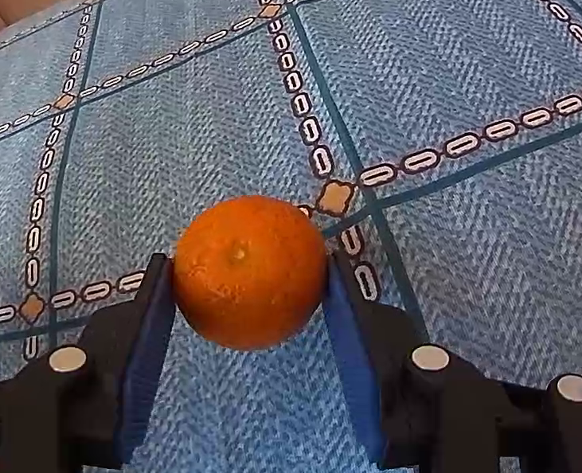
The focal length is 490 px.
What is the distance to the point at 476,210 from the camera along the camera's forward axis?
0.147m

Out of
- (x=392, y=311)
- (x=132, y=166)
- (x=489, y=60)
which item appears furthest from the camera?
(x=132, y=166)

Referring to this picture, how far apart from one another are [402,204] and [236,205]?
61 millimetres

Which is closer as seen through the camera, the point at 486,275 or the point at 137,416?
the point at 137,416

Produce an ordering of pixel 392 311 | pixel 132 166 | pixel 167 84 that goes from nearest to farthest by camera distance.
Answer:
pixel 392 311 → pixel 132 166 → pixel 167 84

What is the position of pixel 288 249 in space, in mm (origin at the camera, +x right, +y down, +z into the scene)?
(-1, 3, 111)

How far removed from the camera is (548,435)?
0.069 meters

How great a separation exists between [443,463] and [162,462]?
10.0 cm

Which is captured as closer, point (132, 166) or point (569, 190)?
point (569, 190)

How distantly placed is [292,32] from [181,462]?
0.188 meters

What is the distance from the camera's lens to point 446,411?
0.234ft

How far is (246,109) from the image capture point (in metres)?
0.199

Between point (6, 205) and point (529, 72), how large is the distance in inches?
9.37

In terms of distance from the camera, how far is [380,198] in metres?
0.157

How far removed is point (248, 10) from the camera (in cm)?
24.3

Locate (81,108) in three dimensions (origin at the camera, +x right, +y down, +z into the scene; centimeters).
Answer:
(-11.2, -6.5, 23.8)

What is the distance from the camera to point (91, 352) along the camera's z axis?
3.19 inches

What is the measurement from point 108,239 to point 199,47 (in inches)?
4.55

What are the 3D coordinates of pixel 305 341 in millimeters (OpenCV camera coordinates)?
(4, 31, 142)

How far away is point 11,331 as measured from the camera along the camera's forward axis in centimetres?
17.2

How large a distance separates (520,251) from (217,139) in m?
0.122

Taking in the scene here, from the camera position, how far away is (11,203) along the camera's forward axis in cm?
20.7

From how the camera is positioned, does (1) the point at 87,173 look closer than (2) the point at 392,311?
No
